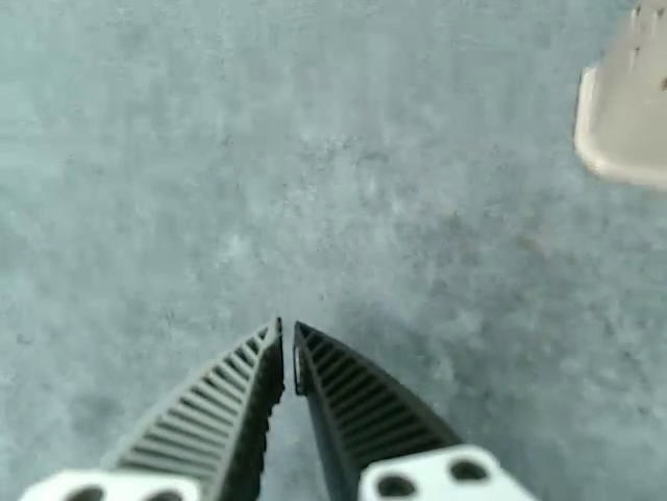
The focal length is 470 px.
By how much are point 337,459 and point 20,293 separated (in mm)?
154

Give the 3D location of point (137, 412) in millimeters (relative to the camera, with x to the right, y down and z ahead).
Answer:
(-66, 58, 168)

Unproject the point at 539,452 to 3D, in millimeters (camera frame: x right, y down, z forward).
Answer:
(73, 70, 162)

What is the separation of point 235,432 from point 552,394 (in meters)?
0.128

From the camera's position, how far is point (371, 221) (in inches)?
7.39

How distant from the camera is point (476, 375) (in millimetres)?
170

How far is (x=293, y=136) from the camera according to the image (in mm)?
200

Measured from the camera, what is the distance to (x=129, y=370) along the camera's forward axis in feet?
0.566

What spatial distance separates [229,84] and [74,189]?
0.078 metres

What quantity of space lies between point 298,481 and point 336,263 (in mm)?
77

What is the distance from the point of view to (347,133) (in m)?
0.200

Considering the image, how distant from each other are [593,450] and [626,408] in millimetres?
20

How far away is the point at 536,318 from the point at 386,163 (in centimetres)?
8.3

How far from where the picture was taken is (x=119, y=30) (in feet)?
0.706

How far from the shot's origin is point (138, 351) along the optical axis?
6.87 inches

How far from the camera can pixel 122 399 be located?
170mm

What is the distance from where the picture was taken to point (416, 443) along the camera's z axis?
84 millimetres

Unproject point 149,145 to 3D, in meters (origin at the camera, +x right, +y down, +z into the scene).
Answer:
(-0.074, -0.043, 0.200)
